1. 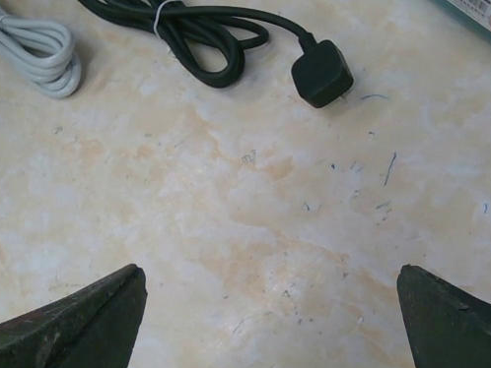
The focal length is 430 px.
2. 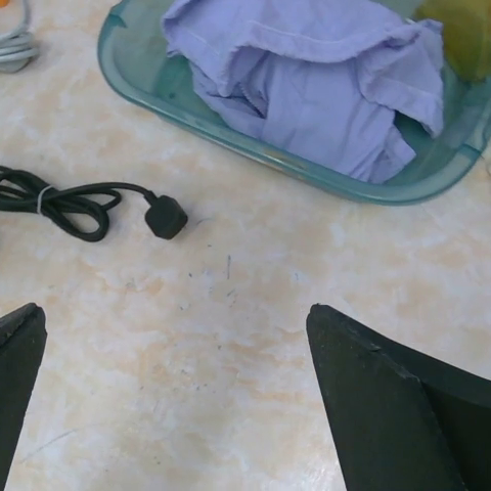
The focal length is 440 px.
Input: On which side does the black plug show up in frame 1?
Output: right
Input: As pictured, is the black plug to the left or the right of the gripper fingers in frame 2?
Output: left
